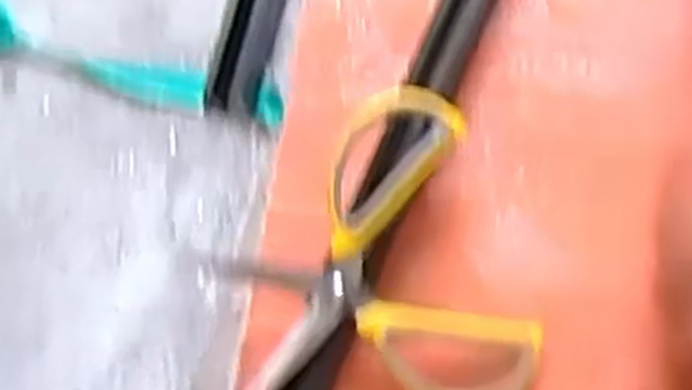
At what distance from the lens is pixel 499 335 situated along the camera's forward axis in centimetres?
44.7

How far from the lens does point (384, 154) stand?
454 millimetres

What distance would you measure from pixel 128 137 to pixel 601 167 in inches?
9.93

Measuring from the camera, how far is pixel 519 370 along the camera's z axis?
44.4cm

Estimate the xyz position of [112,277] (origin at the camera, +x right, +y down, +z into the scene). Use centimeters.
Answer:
(-11.8, 4.2, 51.2)

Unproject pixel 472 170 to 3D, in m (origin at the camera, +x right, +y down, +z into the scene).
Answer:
(0.064, -0.012, 0.472)

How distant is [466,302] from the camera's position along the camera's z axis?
1.485 ft

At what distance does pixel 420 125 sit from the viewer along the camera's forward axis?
454 millimetres

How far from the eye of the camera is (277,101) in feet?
1.68

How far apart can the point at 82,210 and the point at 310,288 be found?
146mm

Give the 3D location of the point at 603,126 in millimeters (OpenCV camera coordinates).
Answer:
(133, -35, 476)

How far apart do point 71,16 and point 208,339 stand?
0.663 ft

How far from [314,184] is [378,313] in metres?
0.08

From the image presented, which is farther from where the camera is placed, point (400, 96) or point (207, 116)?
point (207, 116)

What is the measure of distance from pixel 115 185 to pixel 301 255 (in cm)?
11.5

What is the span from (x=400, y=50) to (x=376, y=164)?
0.08 metres

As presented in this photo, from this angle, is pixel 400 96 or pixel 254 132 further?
pixel 254 132

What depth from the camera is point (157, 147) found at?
1.718ft

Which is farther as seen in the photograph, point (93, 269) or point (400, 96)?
point (93, 269)

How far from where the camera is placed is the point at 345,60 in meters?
0.51

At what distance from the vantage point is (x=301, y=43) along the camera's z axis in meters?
0.52
